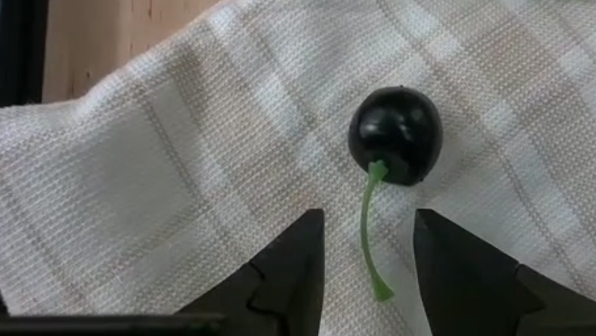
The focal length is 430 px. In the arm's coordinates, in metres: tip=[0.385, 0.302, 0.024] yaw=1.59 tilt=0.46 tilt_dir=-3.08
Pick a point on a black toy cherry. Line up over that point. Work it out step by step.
Black toy cherry: at (394, 133)
Spot straight below the gripper: (375, 229)
Gap right in the picture ≈ 0.003 m
Gap up in the picture ≈ 0.024 m
Picture right, in the arm's axes = (cos(yaw), sin(yaw)) = (cos(1.59), sin(1.59)) = (-0.019, 1.000)
Picture up, in the arm's axes = (-sin(yaw), cos(yaw)) = (-1.000, -0.019)
Move = gap right × picture right + gap up × picture up = 0.003 × (-0.019, 1.000) + 0.024 × (-1.000, -0.019) = (-0.024, 0.003) m
Goal = tip + move = (0.385, 0.302) + (-0.024, 0.003) = (0.361, 0.305) m
Length of the move = √((-0.024)² + 0.003²) = 0.024 m
Lined up already (within 0.02 m)? 0.024 ≥ 0.02, so no
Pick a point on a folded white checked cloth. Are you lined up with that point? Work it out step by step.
Folded white checked cloth: at (178, 167)
Spot straight below the gripper: (375, 229)
Gap right in the picture ≈ -0.055 m
Gap up in the picture ≈ 0.017 m
Picture right, in the arm's axes = (cos(yaw), sin(yaw)) = (cos(1.59), sin(1.59)) = (-0.019, 1.000)
Picture up, in the arm's axes = (-sin(yaw), cos(yaw)) = (-1.000, -0.019)
Move = gap right × picture right + gap up × picture up = -0.055 × (-0.019, 1.000) + 0.017 × (-1.000, -0.019) = (-0.016, -0.055) m
Goal = tip + move = (0.385, 0.302) + (-0.016, -0.055) = (0.369, 0.247) m
Length of the move = √((-0.016)² + (-0.055)²) = 0.057 m
Lined up (within 0.02 m)? 0.057 ≥ 0.02, so no
